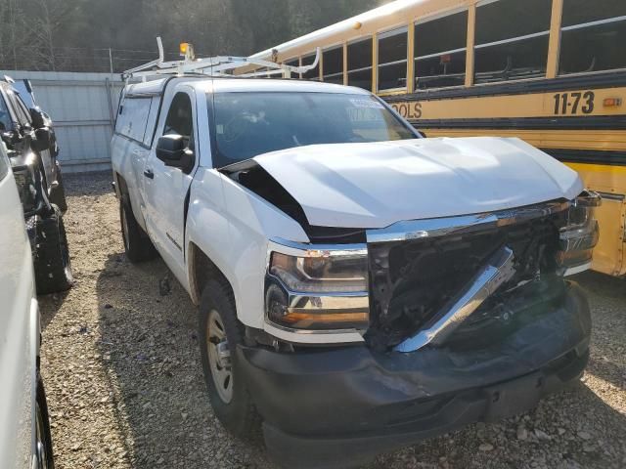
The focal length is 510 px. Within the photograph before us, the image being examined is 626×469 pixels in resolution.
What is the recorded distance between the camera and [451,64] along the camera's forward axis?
5590 millimetres

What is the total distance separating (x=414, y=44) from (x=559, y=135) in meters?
2.20

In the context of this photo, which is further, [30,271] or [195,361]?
[195,361]

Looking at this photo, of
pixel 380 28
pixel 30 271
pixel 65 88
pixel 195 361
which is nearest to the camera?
pixel 30 271

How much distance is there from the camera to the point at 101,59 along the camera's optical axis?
1160 inches

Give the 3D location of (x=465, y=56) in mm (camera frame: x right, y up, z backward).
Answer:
(1578, 1852, -5340)

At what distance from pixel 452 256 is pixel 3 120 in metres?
5.96

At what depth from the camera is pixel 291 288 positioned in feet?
6.49

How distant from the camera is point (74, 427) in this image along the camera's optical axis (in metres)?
2.89

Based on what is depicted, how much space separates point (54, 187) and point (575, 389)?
725cm

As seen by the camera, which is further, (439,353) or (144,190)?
(144,190)

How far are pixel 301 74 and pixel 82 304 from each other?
552cm

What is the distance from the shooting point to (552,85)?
4.53m

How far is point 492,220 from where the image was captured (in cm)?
219

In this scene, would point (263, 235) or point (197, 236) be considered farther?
point (197, 236)

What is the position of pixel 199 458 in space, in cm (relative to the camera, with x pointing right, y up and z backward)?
(-58, -114, -261)

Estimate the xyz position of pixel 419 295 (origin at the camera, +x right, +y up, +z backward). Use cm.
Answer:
(48, -27, -231)

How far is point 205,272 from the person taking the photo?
3.09m

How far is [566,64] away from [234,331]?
3.88 meters

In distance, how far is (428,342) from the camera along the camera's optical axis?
82.7 inches

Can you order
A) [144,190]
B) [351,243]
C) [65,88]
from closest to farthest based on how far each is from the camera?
[351,243] → [144,190] → [65,88]

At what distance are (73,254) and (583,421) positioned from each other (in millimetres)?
5603

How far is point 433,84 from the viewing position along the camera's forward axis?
19.5 feet
